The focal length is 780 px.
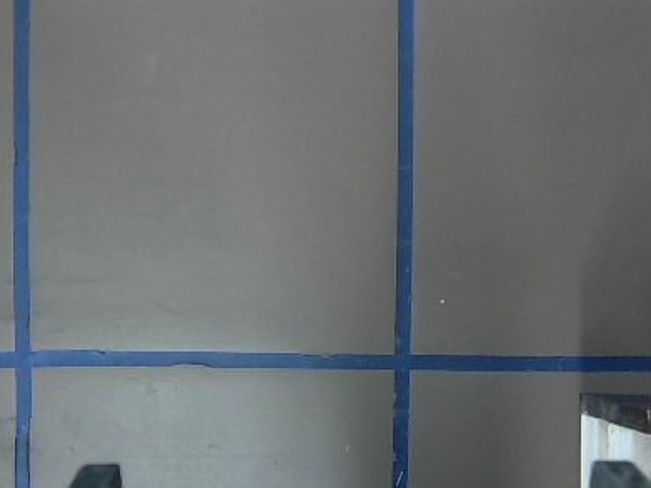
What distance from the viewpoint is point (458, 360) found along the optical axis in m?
0.48

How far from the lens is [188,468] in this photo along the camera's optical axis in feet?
1.58

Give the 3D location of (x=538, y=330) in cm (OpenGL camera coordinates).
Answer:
(13.2, -5.4, -48.5)

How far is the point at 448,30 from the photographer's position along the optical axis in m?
0.49

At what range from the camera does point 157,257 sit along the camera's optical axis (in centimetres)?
48.3

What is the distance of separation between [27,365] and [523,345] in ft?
1.02

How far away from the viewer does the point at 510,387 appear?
48.4cm

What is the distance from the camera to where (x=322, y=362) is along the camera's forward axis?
0.48 m

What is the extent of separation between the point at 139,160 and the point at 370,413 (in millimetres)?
214

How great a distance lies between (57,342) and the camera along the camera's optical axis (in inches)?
18.95

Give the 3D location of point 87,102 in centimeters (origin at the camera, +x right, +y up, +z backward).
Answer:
(-14.8, 8.8, -48.5)

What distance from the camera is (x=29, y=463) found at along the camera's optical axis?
1.575ft

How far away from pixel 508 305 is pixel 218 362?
183 mm

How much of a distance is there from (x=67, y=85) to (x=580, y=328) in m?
0.35

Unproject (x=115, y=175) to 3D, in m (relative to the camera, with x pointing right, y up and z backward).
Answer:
(-0.131, 0.043, -0.484)

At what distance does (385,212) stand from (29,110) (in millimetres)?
231

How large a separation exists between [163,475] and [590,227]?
1.008 ft

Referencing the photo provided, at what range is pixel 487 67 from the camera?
48.8cm
